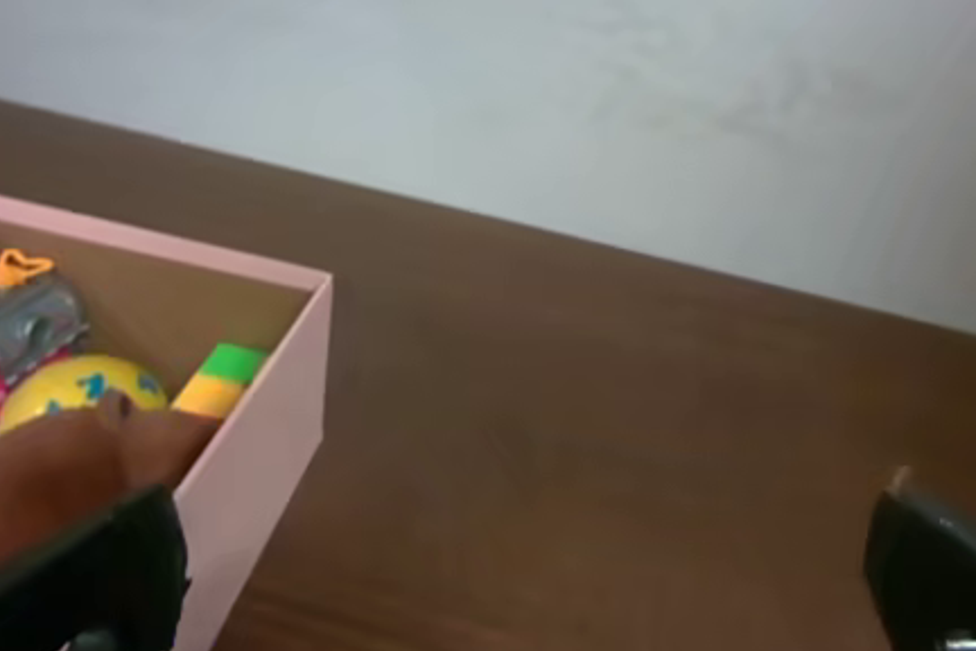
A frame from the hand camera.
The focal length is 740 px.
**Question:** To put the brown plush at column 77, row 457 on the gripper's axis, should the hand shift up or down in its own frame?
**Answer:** It's down in the gripper's frame.

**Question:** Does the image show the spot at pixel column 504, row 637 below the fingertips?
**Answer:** Yep.

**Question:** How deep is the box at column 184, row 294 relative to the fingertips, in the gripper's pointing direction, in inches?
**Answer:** Roughly 9.4 inches.

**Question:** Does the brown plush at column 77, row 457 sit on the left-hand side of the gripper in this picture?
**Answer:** yep

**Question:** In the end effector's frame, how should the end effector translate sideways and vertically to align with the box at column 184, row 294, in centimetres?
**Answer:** The gripper should go 17.0 centimetres to the left and 9.2 centimetres down.

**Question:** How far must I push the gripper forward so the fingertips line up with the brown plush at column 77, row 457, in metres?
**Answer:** Around 0.120 metres to go.

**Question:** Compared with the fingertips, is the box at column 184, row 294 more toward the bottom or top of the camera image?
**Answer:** The box at column 184, row 294 is closer to the top edge than the fingertips.

